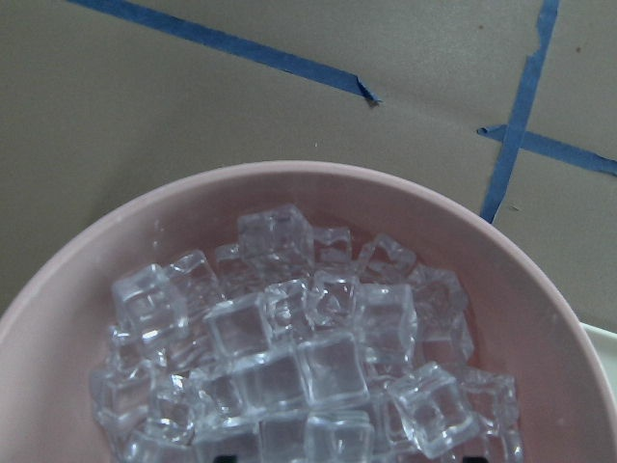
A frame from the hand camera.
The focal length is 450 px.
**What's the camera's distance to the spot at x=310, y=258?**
17.9 cm

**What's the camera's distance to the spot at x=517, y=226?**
23.9 cm

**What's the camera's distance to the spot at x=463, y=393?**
17.1 cm

